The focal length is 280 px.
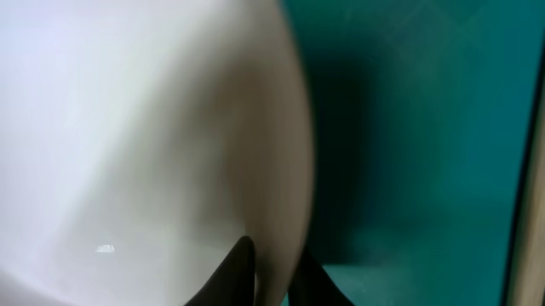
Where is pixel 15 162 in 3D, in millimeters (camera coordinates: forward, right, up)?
(110, -103, -4)

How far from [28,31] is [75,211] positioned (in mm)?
69

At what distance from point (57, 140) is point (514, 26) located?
0.152 meters

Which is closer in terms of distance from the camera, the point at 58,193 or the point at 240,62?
the point at 240,62

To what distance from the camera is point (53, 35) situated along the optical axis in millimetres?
96

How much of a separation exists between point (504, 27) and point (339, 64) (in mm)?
43

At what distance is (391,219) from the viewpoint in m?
0.090

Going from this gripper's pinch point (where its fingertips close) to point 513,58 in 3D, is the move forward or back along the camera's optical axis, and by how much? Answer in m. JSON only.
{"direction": "back", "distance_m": 0.022}

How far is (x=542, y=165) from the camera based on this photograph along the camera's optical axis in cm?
7.6

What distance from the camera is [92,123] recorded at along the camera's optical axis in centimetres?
10.1

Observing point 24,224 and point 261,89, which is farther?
point 24,224

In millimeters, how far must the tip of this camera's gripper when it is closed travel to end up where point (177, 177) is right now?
42

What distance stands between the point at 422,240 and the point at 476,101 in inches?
1.79

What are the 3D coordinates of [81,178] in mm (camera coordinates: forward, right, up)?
(108, -74, -11)

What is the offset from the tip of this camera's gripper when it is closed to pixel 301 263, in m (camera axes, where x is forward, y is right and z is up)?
(-0.021, 0.008, 0.005)

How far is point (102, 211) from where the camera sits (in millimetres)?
109

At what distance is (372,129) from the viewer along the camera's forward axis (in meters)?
0.085

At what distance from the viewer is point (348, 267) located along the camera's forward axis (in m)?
0.097

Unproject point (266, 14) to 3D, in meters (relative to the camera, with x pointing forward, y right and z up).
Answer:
(0.084, -0.001, 0.042)

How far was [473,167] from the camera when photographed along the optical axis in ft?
0.266

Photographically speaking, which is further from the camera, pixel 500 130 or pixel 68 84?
pixel 68 84

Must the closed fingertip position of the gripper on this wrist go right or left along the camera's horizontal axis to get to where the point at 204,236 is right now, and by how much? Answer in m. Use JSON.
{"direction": "left", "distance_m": 0.023}

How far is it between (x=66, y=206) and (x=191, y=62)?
8.0 centimetres

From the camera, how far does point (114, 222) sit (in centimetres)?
10.8

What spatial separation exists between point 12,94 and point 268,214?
10.6 cm
